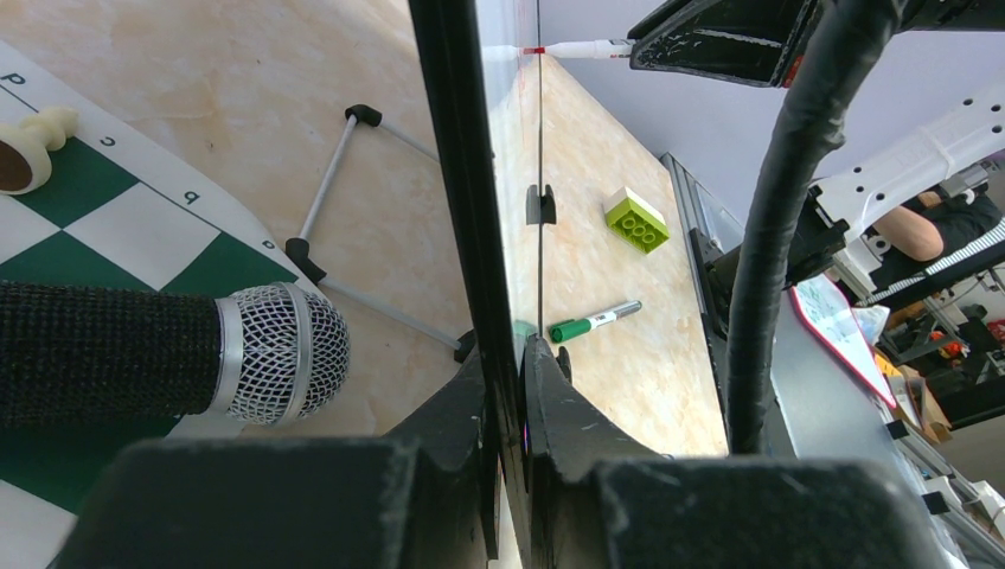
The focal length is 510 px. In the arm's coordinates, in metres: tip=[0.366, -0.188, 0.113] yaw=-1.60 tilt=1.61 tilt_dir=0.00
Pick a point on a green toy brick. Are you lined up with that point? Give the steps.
Green toy brick: pixel (637, 222)
Spot straight below the gripper: (359, 468)
Error right in the image ~ 0.237 m
Error up in the image ~ 0.323 m
Image right, in the arm's axes = (cos(yaw), sin(yaw)) = (cos(-1.60), sin(-1.60)) = (-0.029, -1.000)
Image up, in the arm's axes = (-sin(yaw), cos(yaw)) = (1.000, -0.029)
Move = error right * image right + error up * image up = 0.237 * (-0.029, -1.000) + 0.323 * (1.000, -0.029) = (0.316, -0.246) m
Target = tip + move = (0.366, -0.188) + (0.316, -0.246) = (0.682, -0.434) m
Length of the move = sqrt(0.316**2 + (-0.246)**2) = 0.400 m
Lined up (within 0.02 m)? 0.400 >= 0.02, so no
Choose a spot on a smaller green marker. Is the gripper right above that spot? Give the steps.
Smaller green marker: pixel (570, 328)
Spot straight below the gripper: (359, 468)
Error right in the image ~ 0.131 m
Error up in the image ~ 0.136 m
Image right, in the arm's axes = (cos(yaw), sin(yaw)) = (cos(-1.60), sin(-1.60)) = (-0.029, -1.000)
Image up, in the arm's axes = (-sin(yaw), cos(yaw)) = (1.000, -0.029)
Move = error right * image right + error up * image up = 0.131 * (-0.029, -1.000) + 0.136 * (1.000, -0.029) = (0.132, -0.135) m
Target = tip + move = (0.366, -0.188) + (0.132, -0.135) = (0.498, -0.323) m
Length of the move = sqrt(0.132**2 + (-0.135)**2) = 0.189 m
Lined up (within 0.02 m)? 0.189 >= 0.02, so no
